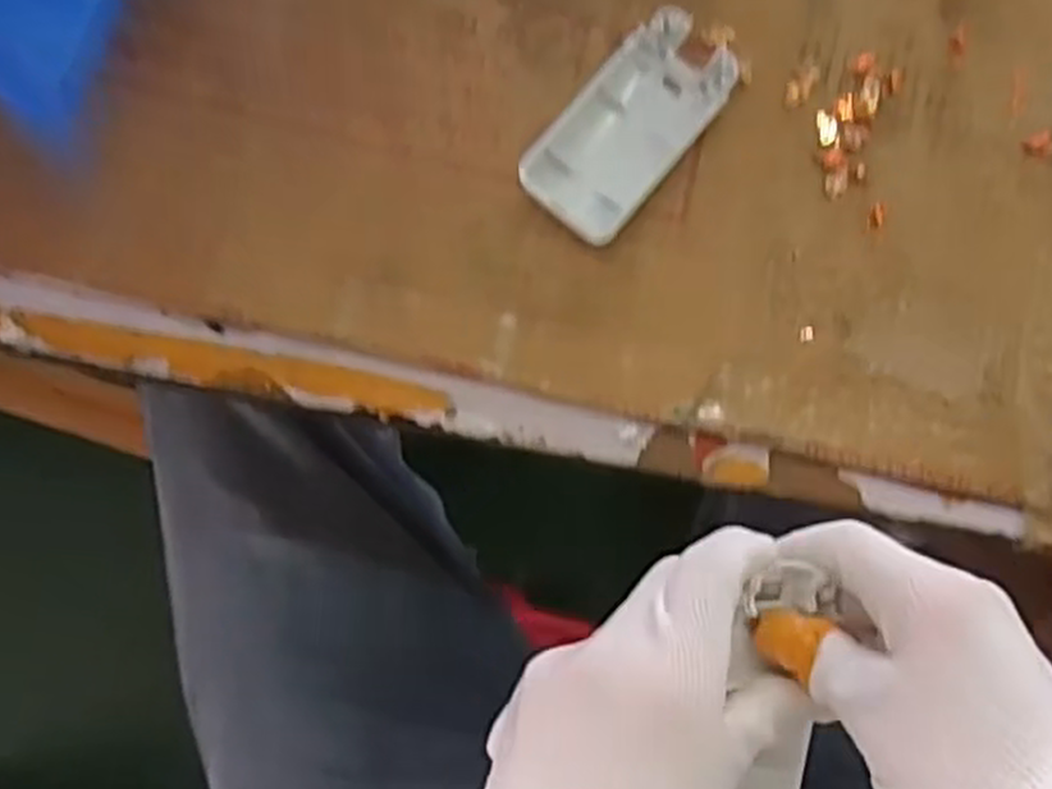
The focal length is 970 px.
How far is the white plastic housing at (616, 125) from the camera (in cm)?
39.7
